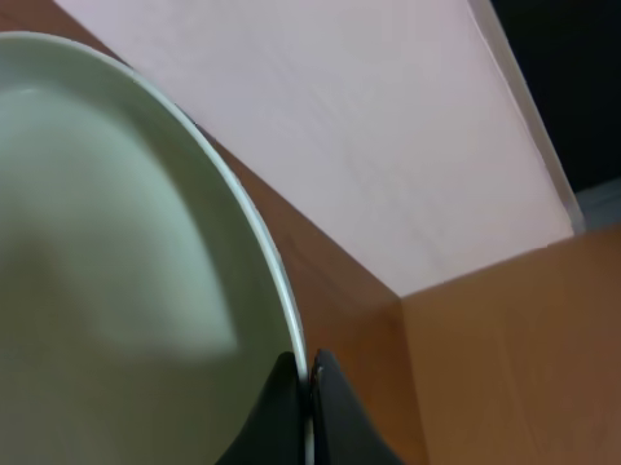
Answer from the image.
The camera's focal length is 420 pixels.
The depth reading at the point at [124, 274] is 11.8 cm.
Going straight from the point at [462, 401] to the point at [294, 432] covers 80.4 cm.
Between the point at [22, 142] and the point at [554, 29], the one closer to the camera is the point at [22, 142].
